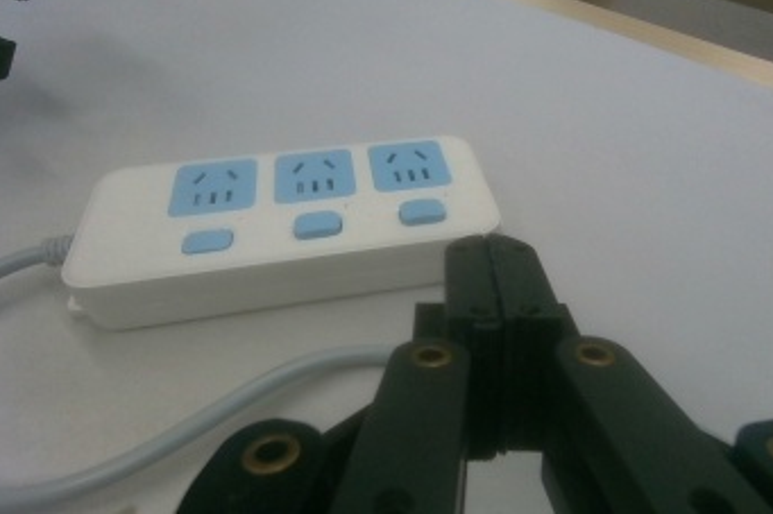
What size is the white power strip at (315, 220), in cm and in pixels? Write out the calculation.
Physical size ≈ 16.3 cm
Edge pixels: (68, 257), (490, 195)
Size in pixels = √((490 - 68)² + (257 - 195)²) = 427 px
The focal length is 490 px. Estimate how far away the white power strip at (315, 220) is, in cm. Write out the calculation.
Distance = focal length · physical size / size in pixels = 490 · 16.3 / 427 = 18.7 cm
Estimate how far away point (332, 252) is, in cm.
18.7
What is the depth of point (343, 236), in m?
0.19
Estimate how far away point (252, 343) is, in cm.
19.2
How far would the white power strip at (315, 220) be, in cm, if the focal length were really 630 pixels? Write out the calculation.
Distance = focal length · physical size / size in pixels = 630 · 16.3 / 427 = 24.0 cm
